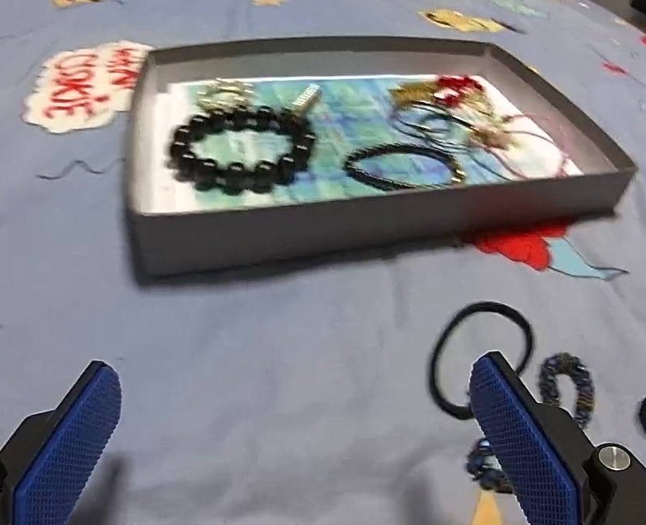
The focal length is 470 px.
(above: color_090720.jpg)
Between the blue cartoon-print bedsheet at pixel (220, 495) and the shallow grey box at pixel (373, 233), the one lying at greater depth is the shallow grey box.
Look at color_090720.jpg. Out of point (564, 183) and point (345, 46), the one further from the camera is point (345, 46).
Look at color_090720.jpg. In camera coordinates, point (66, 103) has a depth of 28.5cm.
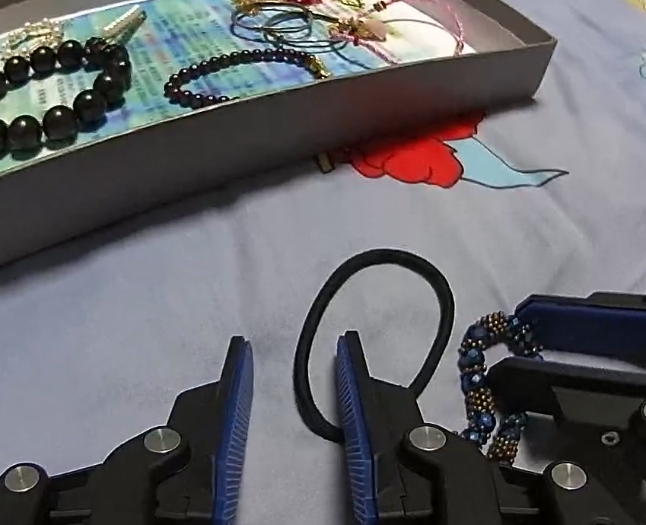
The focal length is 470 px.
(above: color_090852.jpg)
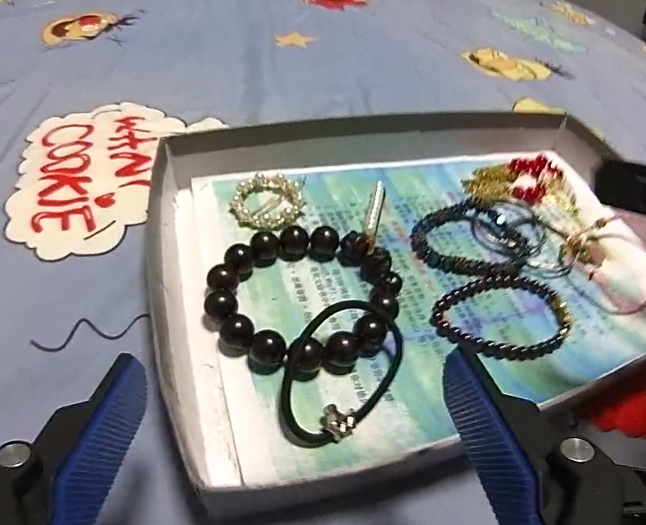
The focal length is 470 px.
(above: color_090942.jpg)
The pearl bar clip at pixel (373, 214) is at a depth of 25.2cm.
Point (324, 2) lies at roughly 57.5cm from the camera.
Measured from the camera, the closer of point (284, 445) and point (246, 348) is point (284, 445).
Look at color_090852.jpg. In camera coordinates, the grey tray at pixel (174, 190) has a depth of 14.3cm.
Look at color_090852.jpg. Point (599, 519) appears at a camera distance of 5.7cm.
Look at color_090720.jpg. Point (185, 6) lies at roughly 46.7cm from the camera.
